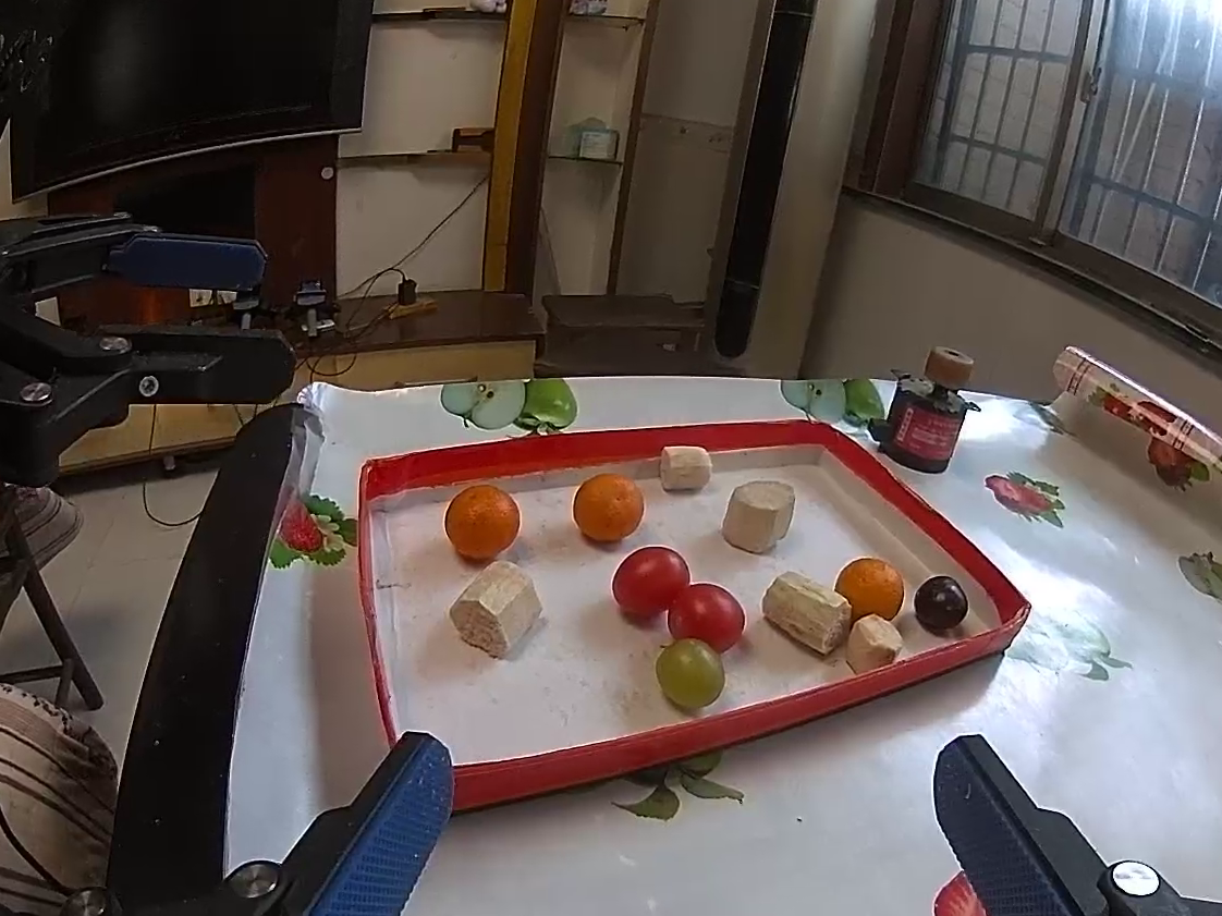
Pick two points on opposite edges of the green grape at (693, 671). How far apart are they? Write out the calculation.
True size ≈ 2.6 cm
Edge pixels: (661, 688), (720, 658)
Size in pixels = sqrt((720 - 661)^2 + (688 - 658)^2) = 66 px
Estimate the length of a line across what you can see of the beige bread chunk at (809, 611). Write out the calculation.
True size ≈ 4.1 cm
Edge pixels: (769, 587), (846, 634)
Size in pixels = sqrt((846 - 769)^2 + (634 - 587)^2) = 90 px
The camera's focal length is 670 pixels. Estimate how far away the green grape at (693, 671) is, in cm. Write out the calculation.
Distance from the camera = focal length * true size / size in pixels = 670 * 2.6 / 66 = 26.4 cm
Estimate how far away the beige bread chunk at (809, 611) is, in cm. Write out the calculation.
Distance from the camera = focal length * true size / size in pixels = 670 * 4.1 / 90 = 30.5 cm
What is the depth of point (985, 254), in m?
1.56
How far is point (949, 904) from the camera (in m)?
0.21
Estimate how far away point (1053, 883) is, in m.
0.07
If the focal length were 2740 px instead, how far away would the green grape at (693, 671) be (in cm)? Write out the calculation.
Distance from the camera = focal length * true size / size in pixels = 2740 * 2.6 / 66 = 107.9 cm
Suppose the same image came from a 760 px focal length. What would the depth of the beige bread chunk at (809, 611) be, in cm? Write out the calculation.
Distance from the camera = focal length * true size / size in pixels = 760 * 4.1 / 90 = 34.6 cm
